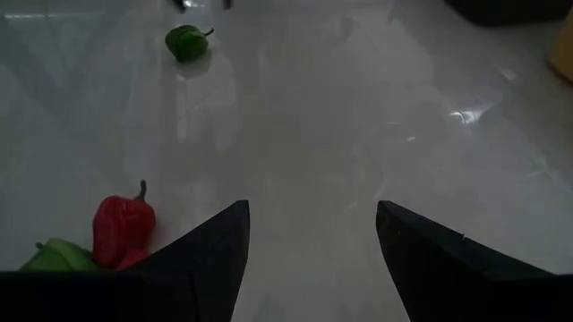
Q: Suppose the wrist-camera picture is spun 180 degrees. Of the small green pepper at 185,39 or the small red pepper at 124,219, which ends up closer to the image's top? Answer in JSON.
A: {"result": "the small red pepper"}
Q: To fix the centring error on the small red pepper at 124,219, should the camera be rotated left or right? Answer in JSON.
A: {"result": "left"}
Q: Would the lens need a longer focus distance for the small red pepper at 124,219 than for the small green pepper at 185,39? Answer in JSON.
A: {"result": "no"}
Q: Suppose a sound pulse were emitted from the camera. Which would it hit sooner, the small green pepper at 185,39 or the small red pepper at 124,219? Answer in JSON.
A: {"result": "the small red pepper"}
